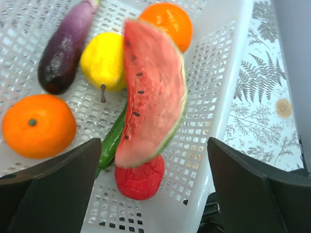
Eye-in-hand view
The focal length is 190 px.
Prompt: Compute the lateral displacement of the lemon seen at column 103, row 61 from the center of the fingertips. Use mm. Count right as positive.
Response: -59

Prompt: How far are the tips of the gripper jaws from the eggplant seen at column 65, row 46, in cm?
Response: 17.9

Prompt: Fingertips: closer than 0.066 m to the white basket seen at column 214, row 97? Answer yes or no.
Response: no

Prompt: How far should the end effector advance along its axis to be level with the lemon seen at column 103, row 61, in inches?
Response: 4.3

